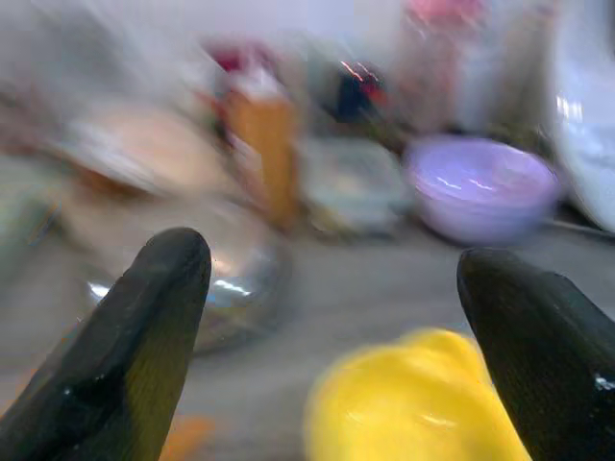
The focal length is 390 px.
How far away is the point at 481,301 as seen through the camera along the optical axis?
0.298ft

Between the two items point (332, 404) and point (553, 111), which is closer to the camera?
point (332, 404)

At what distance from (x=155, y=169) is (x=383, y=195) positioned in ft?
0.732

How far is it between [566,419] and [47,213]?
0.513m

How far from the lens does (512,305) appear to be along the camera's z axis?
3.06 inches

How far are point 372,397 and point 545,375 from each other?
0.164 meters

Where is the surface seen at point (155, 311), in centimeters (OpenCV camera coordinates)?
(-2.6, 1.4, 6.5)

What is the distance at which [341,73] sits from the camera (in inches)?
22.32

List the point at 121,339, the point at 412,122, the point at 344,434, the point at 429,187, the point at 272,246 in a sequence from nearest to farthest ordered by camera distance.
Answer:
the point at 121,339 < the point at 344,434 < the point at 272,246 < the point at 429,187 < the point at 412,122

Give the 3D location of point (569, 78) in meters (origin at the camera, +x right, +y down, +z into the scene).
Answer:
(0.288, -0.169, 0.435)

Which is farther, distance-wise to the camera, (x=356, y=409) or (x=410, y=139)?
(x=410, y=139)

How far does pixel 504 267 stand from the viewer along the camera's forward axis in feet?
0.276

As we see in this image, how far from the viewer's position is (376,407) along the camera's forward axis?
214mm

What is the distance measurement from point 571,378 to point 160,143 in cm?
38.3

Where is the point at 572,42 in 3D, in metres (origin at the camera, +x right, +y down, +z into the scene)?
(0.293, -0.209, 0.437)

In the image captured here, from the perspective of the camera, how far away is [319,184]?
1.340ft

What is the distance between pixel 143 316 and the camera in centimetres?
6.4

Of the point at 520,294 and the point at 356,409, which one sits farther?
the point at 356,409

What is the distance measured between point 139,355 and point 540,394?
0.069 metres

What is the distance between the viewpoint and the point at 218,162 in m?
0.400

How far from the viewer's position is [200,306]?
0.093 metres

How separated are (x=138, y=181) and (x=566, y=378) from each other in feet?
1.243

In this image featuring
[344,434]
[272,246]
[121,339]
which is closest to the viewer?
[121,339]
